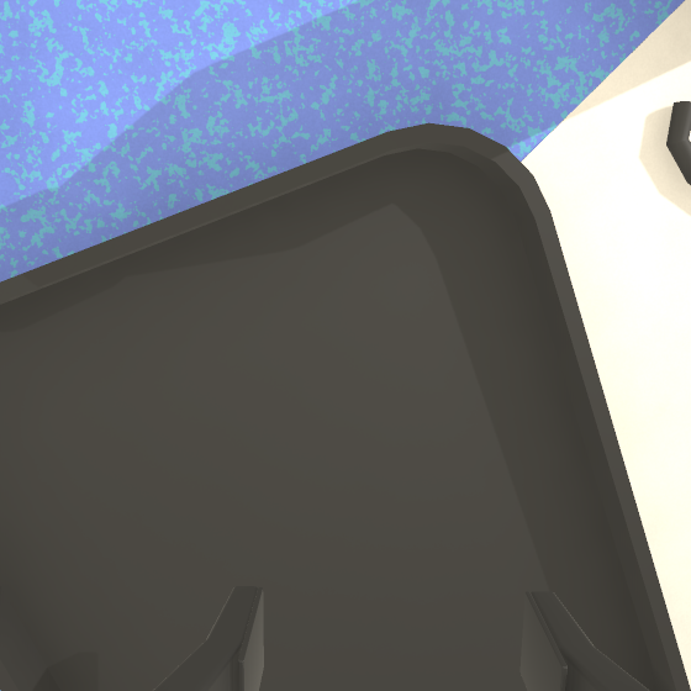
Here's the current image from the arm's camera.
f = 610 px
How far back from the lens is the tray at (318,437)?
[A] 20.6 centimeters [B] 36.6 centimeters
[A] 20.6 centimeters
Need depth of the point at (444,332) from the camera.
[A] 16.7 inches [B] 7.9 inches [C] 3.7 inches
[B] 7.9 inches
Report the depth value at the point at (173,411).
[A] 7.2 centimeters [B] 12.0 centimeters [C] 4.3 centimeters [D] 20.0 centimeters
[D] 20.0 centimeters
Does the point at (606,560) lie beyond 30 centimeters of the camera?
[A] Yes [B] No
[B] No
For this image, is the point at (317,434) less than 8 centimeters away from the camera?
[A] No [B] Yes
[A] No
